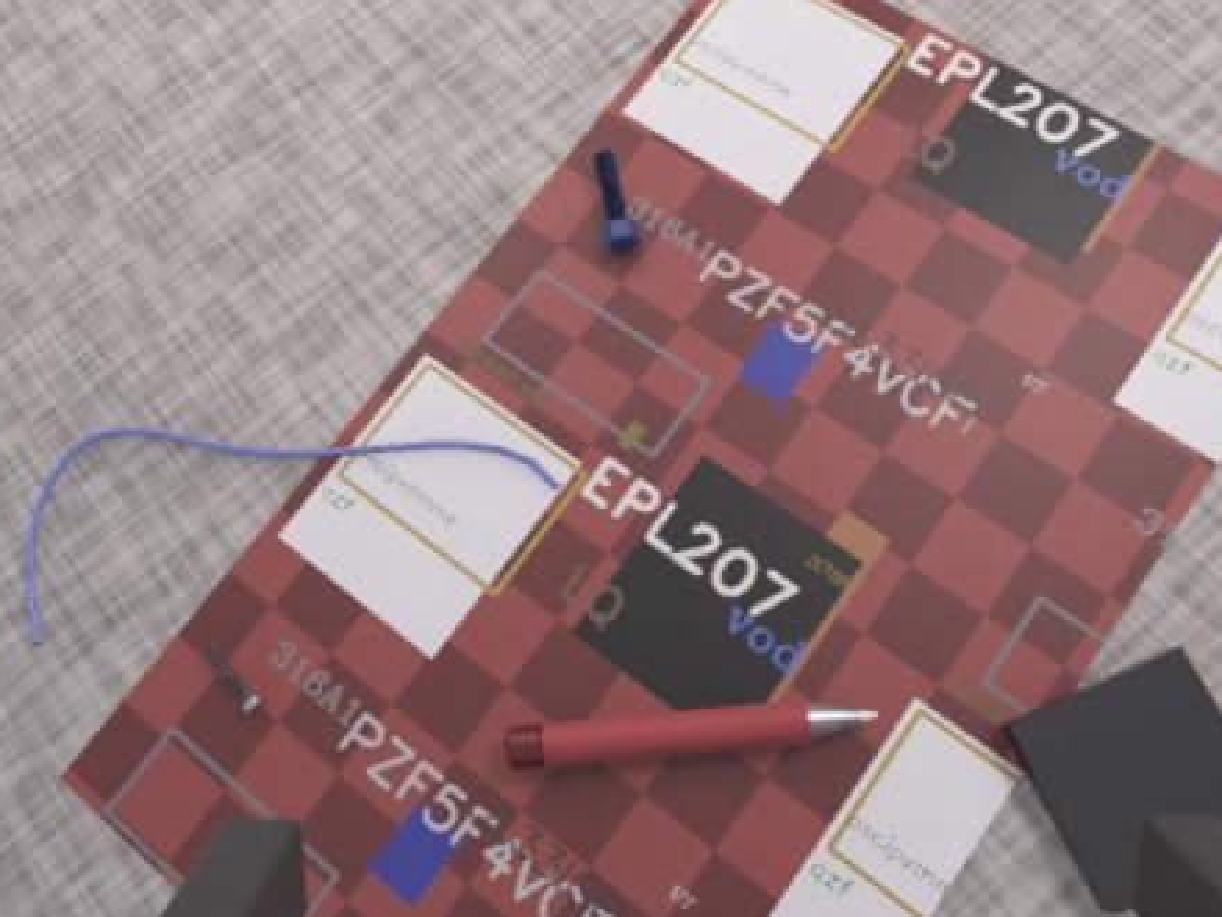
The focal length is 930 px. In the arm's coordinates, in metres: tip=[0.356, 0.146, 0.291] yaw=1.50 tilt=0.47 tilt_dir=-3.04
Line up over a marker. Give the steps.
Marker: pixel (676, 732)
Where the gripper would land: (690, 762)
Gap right in the picture ≈ -0.004 m
Gap up in the picture ≈ 0.011 m
Picture right, in the arm's axes = (cos(yaw), sin(yaw)) = (cos(1.50), sin(1.50)) = (0.071, 0.997)
Picture up, in the arm's axes = (-sin(yaw), cos(yaw)) = (-0.997, 0.071)
Move = gap right × picture right + gap up × picture up = -0.004 × (0.071, 0.997) + 0.011 × (-0.997, 0.071) = (-0.011, -0.003) m
Goal = tip + move = (0.356, 0.146) + (-0.011, -0.003) = (0.345, 0.143) m
Length of the move = √((-0.011)² + (-0.003)²) = 0.011 m
Lined up already (within 0.02 m)? 0.011 < 0.02, so yes
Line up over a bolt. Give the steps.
Bolt: pixel (234, 682)
Where the gripper would land: (690, 762)
Gap right in the picture ≈ -0.160 m
Gap up in the picture ≈ 0.028 m
Picture right, in the arm's axes = (cos(yaw), sin(yaw)) = (cos(1.50), sin(1.50)) = (0.071, 0.997)
Picture up, in the arm's axes = (-sin(yaw), cos(yaw)) = (-0.997, 0.071)
Move = gap right × picture right + gap up × picture up = -0.160 × (0.071, 0.997) + 0.028 × (-0.997, 0.071) = (-0.039, -0.158) m
Goal = tip + move = (0.356, 0.146) + (-0.039, -0.158) = (0.317, -0.012) m
Length of the move = √((-0.039)² + (-0.158)²) = 0.163 m
Lined up already (within 0.02 m)? 0.163 ≥ 0.02, so no
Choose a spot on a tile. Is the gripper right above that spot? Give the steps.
Tile: pixel (1140, 768)
Where the gripper would land: (690, 762)
Gap right in the picture ≈ 0.141 m
Gap up in the picture ≈ -0.001 m
Picture right, in the arm's axes = (cos(yaw), sin(yaw)) = (cos(1.50), sin(1.50)) = (0.071, 0.997)
Picture up, in the arm's axes = (-sin(yaw), cos(yaw)) = (-0.997, 0.071)
Move = gap right × picture right + gap up × picture up = 0.141 × (0.071, 0.997) + (-0.001) × (-0.997, 0.071) = (0.011, 0.141) m
Goal = tip + move = (0.356, 0.146) + (0.011, 0.141) = (0.367, 0.287) m
Length of the move = √(0.011² + 0.141²) = 0.141 m
Lined up (within 0.02 m)? 0.141 ≥ 0.02, so no
